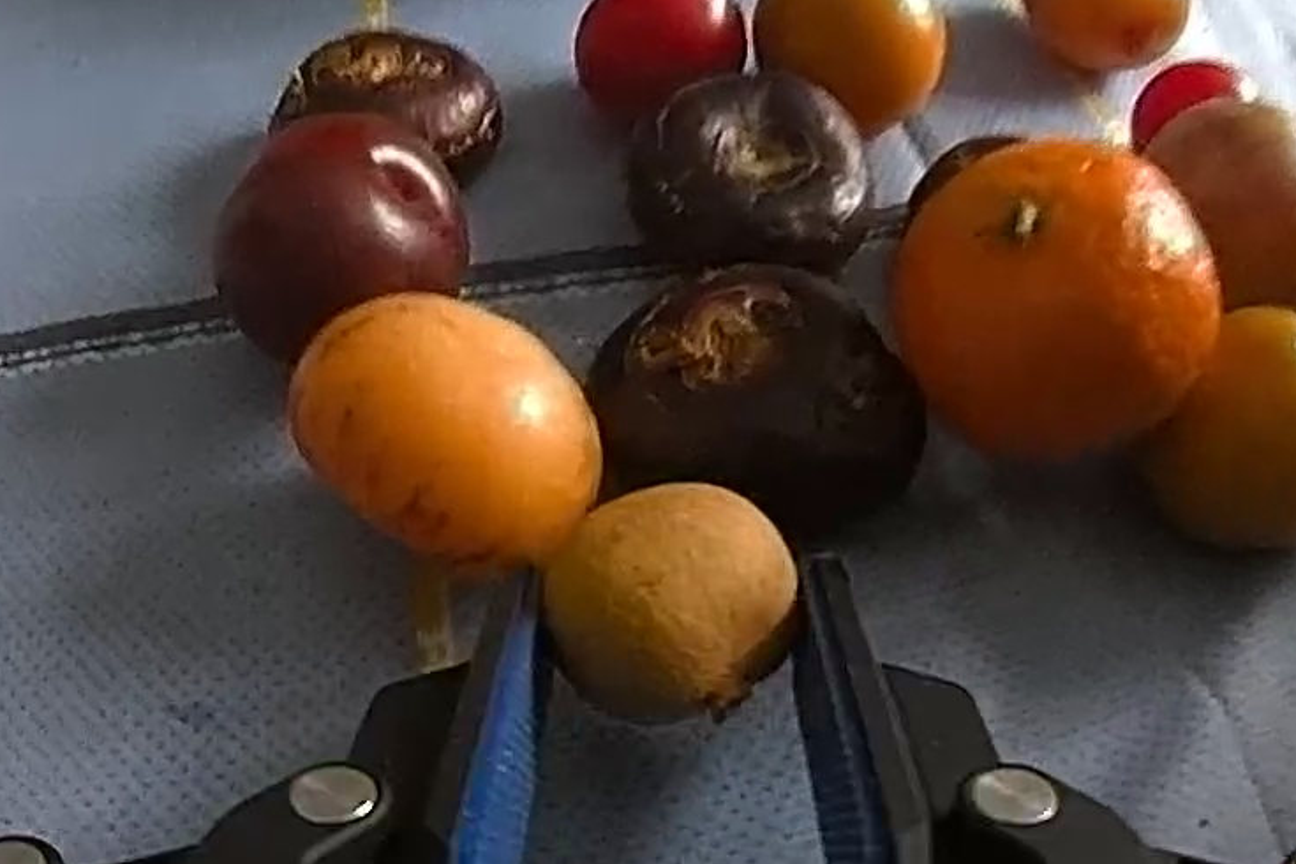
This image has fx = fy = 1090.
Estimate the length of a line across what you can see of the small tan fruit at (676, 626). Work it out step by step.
Actual size ≈ 2.6 cm
Endpoints: (649, 490), (695, 716)
Apparent size = √((695 − 649)² + (716 − 490)²) = 231 px
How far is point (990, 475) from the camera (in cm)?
16.2
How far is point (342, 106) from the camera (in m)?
0.180
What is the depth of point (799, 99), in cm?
18.8
